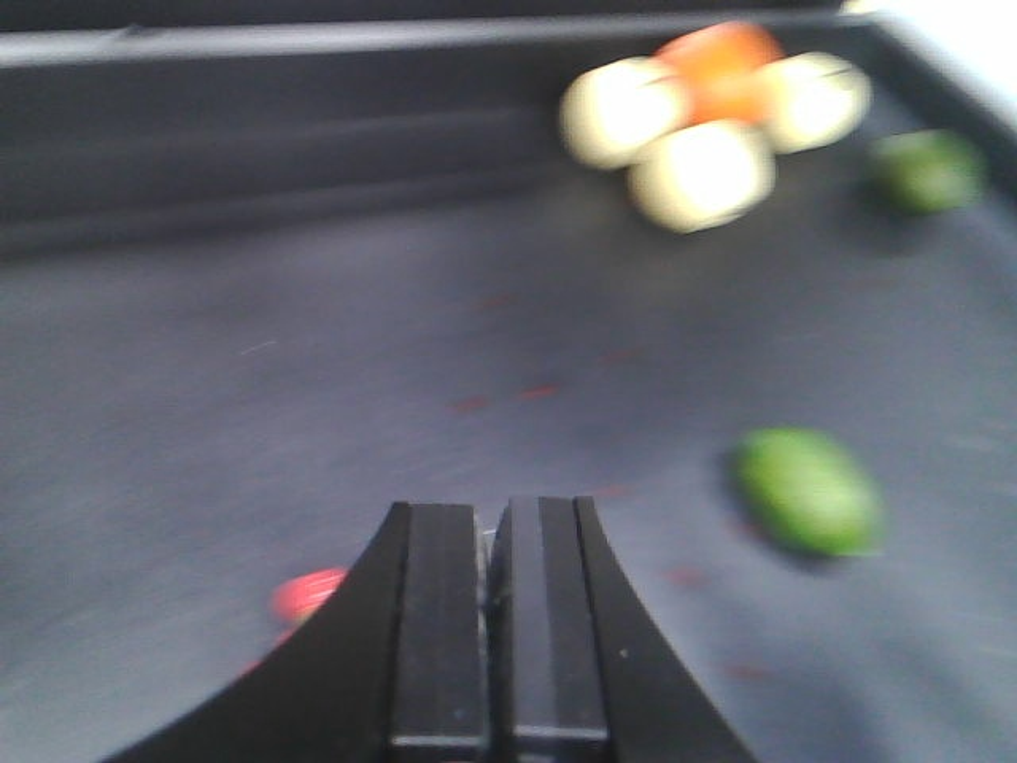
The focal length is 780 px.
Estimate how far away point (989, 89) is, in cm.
76.3
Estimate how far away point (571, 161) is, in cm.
64.3
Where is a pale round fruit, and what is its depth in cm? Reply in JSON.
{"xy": [623, 104], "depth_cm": 61.8}
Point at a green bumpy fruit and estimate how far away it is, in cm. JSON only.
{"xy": [811, 493], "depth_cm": 43.7}
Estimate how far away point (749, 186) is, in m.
0.59
